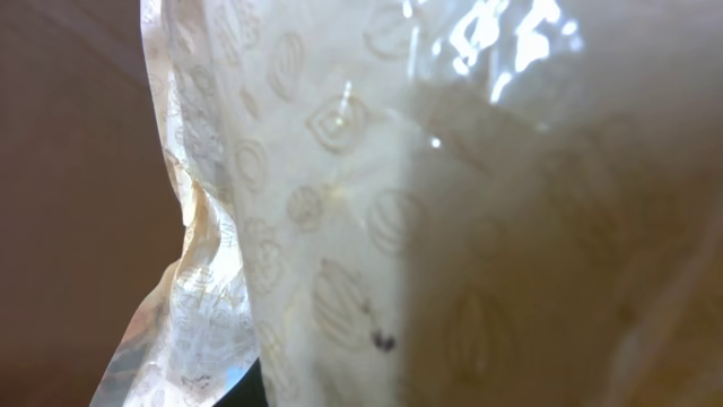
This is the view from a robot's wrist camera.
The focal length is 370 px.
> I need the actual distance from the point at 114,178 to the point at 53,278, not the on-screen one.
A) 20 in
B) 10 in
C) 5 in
C) 5 in
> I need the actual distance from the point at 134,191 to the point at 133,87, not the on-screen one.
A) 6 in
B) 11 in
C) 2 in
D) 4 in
D) 4 in
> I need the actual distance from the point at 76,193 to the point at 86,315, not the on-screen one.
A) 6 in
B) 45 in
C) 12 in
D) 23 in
A) 6 in
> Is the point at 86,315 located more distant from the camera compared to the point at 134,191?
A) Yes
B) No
A) Yes
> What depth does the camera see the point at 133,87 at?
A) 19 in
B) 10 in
B) 10 in
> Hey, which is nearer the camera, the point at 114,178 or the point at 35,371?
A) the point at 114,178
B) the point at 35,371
A) the point at 114,178
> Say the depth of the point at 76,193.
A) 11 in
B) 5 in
A) 11 in
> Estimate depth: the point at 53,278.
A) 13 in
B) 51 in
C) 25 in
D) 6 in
A) 13 in
